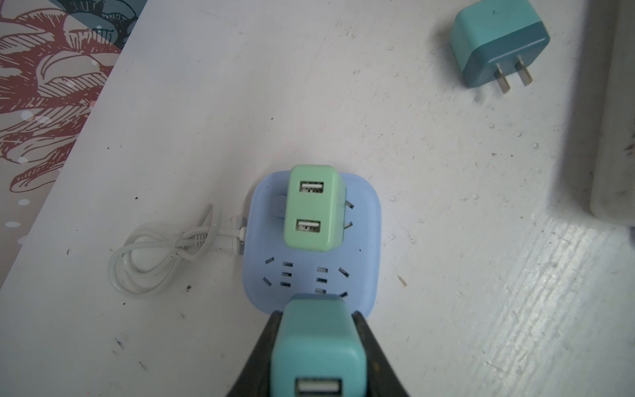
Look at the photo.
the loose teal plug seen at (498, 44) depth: 14.4 centimeters
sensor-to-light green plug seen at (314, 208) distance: 10.9 centimeters
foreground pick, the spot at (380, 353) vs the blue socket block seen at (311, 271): the spot at (380, 353)
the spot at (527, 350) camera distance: 13.8 centimeters
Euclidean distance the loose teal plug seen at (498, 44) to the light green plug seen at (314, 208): 15.7 centimeters
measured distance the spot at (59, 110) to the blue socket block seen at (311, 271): 39.2 centimeters
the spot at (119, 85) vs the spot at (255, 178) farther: the spot at (119, 85)
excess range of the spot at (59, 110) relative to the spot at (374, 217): 14.5 centimeters
